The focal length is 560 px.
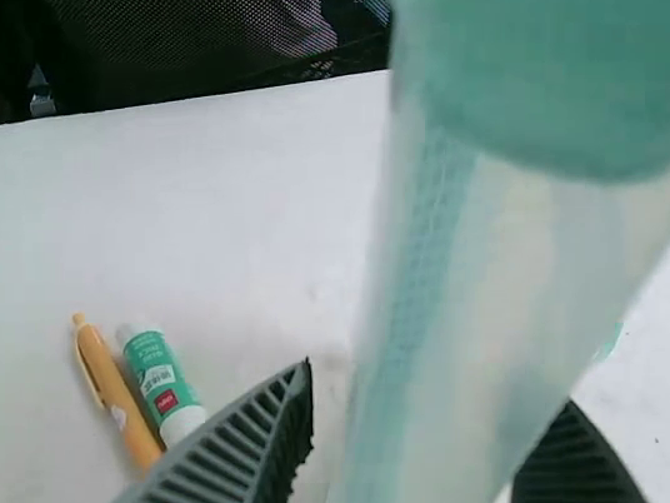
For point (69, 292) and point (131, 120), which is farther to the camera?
point (131, 120)

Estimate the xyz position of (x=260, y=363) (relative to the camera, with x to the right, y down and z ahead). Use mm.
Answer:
(-36, 54, 272)

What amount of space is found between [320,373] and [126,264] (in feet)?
0.462

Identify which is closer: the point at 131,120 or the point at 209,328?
the point at 209,328

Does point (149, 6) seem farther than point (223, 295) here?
Yes

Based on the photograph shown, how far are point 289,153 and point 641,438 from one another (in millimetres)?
273

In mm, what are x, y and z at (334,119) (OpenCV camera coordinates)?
(0, -98, 423)

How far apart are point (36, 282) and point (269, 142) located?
0.177 m

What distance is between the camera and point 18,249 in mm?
350

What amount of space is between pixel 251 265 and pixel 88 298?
91 millimetres

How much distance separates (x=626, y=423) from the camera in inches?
9.27

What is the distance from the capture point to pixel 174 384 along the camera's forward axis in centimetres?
25.0

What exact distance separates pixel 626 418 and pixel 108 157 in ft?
1.196

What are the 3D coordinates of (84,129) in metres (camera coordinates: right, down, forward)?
(-0.193, -0.094, 0.444)

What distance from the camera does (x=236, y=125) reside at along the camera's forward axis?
43.0 centimetres

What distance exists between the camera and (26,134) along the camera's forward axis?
445 millimetres

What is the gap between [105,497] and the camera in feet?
0.762

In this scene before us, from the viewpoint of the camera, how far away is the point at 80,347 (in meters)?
0.281

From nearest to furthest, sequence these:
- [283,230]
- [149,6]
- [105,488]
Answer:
1. [105,488]
2. [283,230]
3. [149,6]

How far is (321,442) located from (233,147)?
0.789 ft

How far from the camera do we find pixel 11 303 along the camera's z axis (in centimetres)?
31.7

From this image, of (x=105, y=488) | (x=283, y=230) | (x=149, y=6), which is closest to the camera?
(x=105, y=488)

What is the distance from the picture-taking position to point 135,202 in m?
0.373
